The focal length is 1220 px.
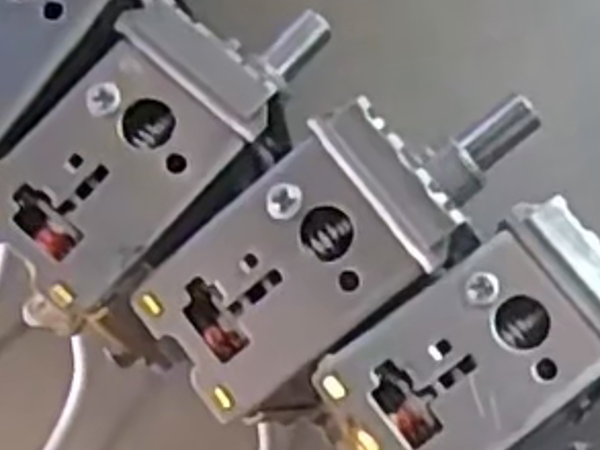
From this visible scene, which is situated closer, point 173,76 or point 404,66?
point 173,76

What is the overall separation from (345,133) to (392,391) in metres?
0.03

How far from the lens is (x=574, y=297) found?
146 millimetres

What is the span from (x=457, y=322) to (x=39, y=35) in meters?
0.06

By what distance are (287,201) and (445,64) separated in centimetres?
33.6

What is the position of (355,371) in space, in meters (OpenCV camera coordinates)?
(0.007, 0.017, 0.144)

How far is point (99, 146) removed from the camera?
0.508 feet

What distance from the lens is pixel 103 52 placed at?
0.16 m

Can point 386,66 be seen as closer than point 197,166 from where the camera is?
No

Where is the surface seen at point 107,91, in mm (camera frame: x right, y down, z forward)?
(-24, -17, 156)

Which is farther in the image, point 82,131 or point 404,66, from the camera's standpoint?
point 404,66

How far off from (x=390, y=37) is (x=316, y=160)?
33.8 cm

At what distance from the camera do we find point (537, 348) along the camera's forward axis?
14.5 cm

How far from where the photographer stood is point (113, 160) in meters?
0.15

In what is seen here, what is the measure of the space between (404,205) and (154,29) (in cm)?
4.0

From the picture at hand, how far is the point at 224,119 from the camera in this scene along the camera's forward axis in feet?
0.50

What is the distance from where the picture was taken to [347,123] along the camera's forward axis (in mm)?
146

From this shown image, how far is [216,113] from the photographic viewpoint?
15.4cm

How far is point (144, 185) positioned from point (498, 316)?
0.153ft

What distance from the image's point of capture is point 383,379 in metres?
0.14

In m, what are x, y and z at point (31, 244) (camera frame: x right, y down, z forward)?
(-0.033, 0.003, 0.153)
